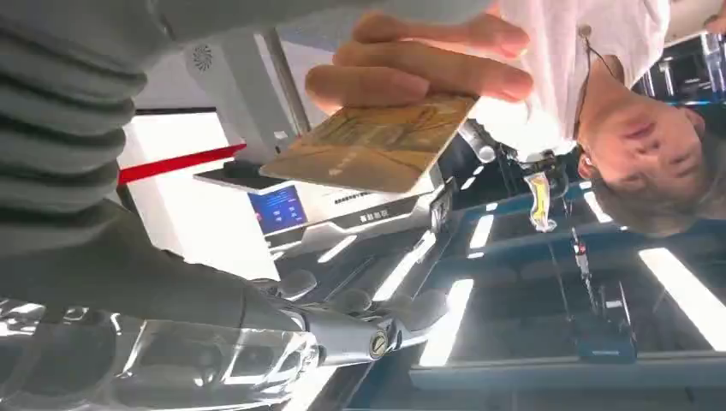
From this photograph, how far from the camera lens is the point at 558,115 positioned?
67.5cm

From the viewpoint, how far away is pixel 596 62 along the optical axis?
646 mm

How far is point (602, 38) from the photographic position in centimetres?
64.3

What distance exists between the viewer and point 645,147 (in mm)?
538

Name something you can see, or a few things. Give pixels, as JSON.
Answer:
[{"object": "tan card", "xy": [377, 145]}]

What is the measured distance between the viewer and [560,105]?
67.0 centimetres

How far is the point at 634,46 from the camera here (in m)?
0.637
